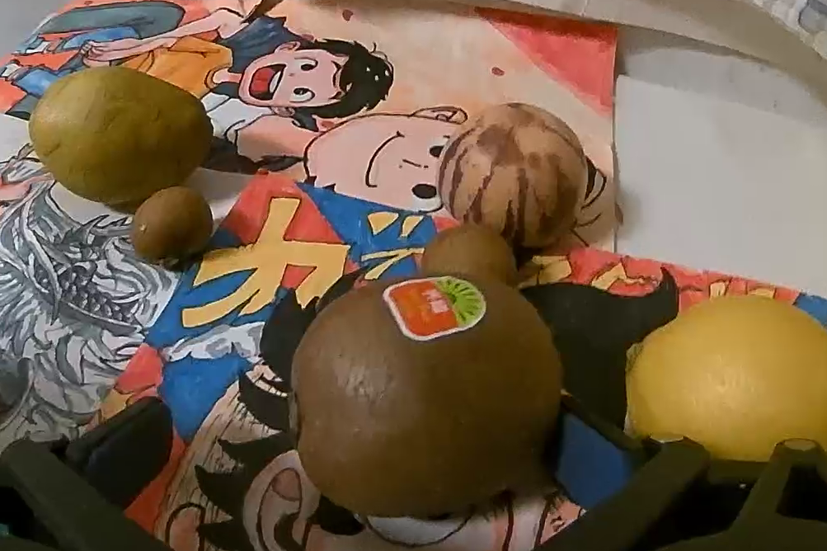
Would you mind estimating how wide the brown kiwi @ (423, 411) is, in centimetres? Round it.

6

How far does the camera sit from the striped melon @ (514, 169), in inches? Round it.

7

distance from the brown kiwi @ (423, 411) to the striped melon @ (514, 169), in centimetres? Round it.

10

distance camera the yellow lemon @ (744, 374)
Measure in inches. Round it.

5

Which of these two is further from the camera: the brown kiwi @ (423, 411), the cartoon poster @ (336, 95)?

cartoon poster

